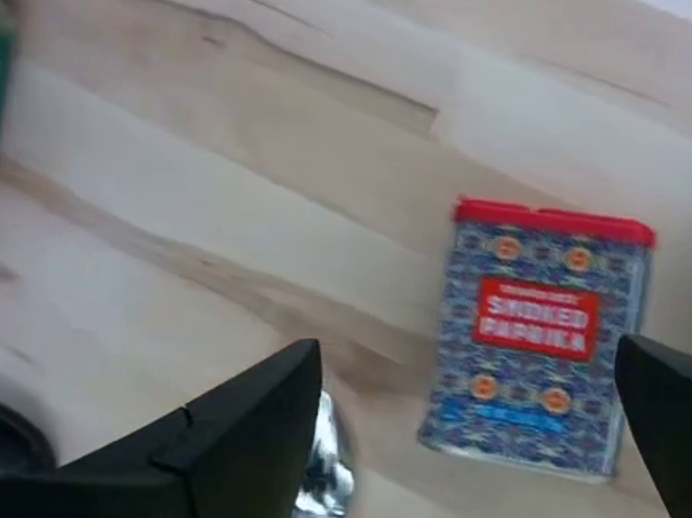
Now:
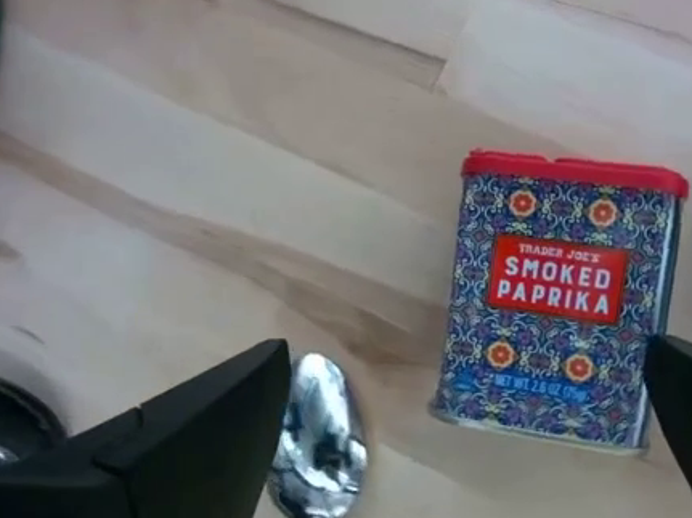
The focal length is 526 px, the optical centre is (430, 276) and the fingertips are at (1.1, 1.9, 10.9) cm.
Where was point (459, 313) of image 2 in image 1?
[447, 348]
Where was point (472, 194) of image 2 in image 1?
[462, 239]
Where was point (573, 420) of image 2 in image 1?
[550, 450]
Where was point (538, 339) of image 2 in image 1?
[519, 373]
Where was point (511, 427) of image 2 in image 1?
[492, 455]
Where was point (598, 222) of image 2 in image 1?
[574, 267]
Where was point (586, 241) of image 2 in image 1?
[563, 284]
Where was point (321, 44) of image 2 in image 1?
[321, 89]
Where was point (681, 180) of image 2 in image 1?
[649, 232]
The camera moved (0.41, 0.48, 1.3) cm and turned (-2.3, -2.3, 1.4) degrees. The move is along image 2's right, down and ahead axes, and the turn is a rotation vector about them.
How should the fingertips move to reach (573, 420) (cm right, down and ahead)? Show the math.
Match in image 1: (550, 450)
Lens distortion: small
Corrected for the turn = (550, 450) rotated by (2.3, 2.3, -1.4) degrees = (575, 425)
Parallax in y = 425 - 420 = 5 px, too small to triangulate
Depth by eye: about 14.7 cm
Right of the camera = (x - centre x) * depth / focal length = (573 - 430) * 14.7 / 526 = 4.0 cm
Down from the camera = (y - centre y) * depth / focal length = (420 - 276) * 14.7 / 526 = 4.0 cm
From the fingertips = (right, down, depth) - fingertips = (4.0, 4.0, 14.7) - (1.1, 1.9, 10.9) = (2.9, 2.1, 3.8) cm
Between the fingers? no
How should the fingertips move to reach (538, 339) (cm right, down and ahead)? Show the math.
Match in image 1: (519, 373)
Lens distortion: small
Corrected for the turn = (519, 373) rotated by (2.3, 2.3, -1.4) degrees = (542, 350)
Parallax in y = 350 - 339 = 11 px
Pixels from centre = 350 - 276 = 74 px
Depth = (focal length * move down - pixels from centre * move ahead) / parallax = (526 * 0.48 - 74 * 1.3) / 11 = (252.48 - 96.2) / 11 = 156.28 / 11 = 14.2 cm
Right of the camera = (x - centre x) * depth / focal length = (538 - 430) * 14.2 / 526 = 2.9 cm
Down from the camera = (y - centre y) * depth / focal length = (339 - 276) * 14.2 / 526 = 1.7 cm
From the fingertips = (right, down, depth) - fingertips = (2.9, 1.7, 14.2) - (1.1, 1.9, 10.9) = (1.8, -0.2, 3.3) cm
Between the fingers? no
